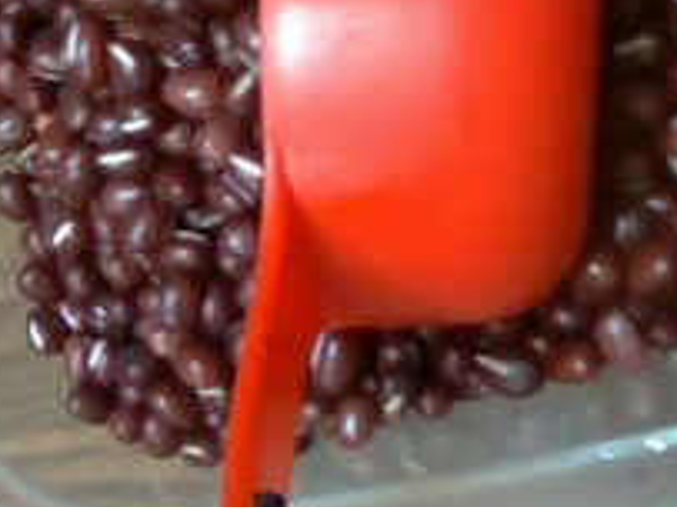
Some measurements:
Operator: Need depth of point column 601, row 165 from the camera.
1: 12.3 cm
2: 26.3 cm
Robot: 1: 12.3 cm
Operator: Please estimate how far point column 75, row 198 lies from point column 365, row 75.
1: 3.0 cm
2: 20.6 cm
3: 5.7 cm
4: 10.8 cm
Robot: 3: 5.7 cm
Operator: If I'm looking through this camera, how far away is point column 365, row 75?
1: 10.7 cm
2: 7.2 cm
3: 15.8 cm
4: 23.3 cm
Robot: 1: 10.7 cm
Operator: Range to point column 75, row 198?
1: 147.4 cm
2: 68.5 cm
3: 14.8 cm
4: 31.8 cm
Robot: 3: 14.8 cm
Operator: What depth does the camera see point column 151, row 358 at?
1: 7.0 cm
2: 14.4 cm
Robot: 2: 14.4 cm
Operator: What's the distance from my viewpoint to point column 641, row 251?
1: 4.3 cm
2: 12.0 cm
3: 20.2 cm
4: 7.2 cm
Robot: 2: 12.0 cm
